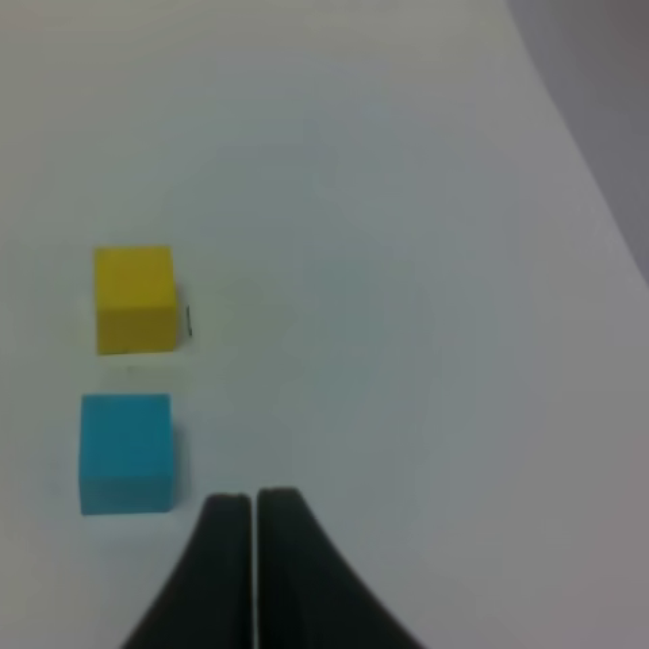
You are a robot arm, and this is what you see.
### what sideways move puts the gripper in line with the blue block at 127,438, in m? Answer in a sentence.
The TCP must translate sideways to align with the blue block at 127,438, by 0.040 m to the left.

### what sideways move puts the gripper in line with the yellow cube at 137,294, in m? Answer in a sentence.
The TCP must translate sideways to align with the yellow cube at 137,294, by 0.040 m to the left.

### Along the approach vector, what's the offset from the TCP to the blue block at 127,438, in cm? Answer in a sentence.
The fingertips would come level with the blue block at 127,438 after a forward move of 20.0 cm.

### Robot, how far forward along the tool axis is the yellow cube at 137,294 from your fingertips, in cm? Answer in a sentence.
In the gripper's forward direction, the gap from the tips to the yellow cube at 137,294 measures 26.7 cm.

